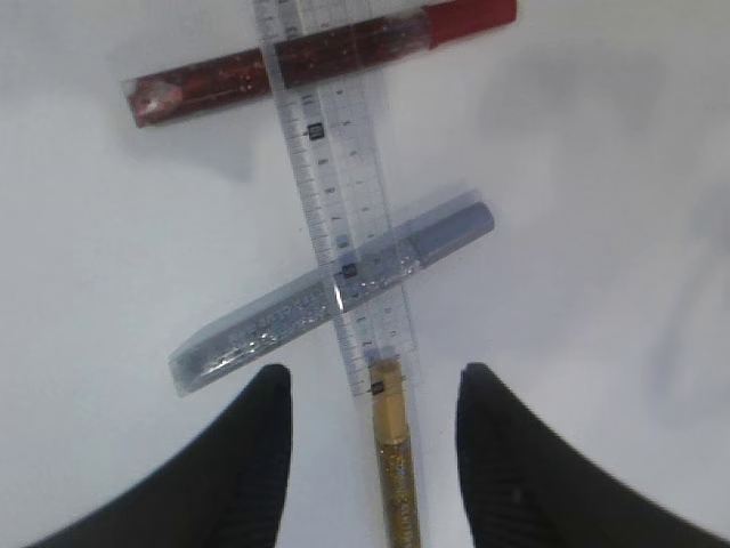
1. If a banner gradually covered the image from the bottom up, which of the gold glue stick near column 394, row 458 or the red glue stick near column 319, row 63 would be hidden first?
The gold glue stick.
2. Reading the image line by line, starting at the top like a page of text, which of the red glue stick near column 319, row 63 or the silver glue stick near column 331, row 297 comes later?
The silver glue stick.
